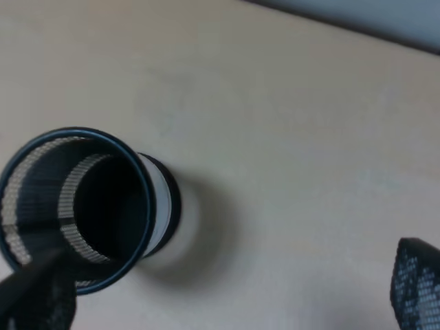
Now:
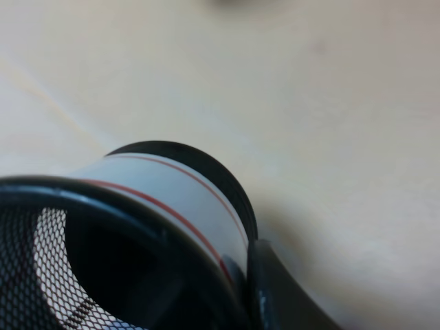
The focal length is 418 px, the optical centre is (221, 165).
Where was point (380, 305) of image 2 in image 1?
out of view
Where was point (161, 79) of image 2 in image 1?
out of view
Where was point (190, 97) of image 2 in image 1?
out of view
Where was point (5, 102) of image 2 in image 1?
out of view
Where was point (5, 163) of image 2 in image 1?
out of view
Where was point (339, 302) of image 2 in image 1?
out of view
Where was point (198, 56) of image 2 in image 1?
out of view
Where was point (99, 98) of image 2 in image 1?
out of view
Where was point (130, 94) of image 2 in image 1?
out of view
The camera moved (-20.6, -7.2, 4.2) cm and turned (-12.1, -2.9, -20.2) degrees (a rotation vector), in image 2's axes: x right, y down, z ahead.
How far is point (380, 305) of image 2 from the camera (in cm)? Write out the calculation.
Match in image 1: out of view, so can't triangulate
Depth ≈ 28.8 cm
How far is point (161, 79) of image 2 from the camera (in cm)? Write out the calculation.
Match in image 1: out of view, so can't triangulate
Depth ≈ 29.4 cm
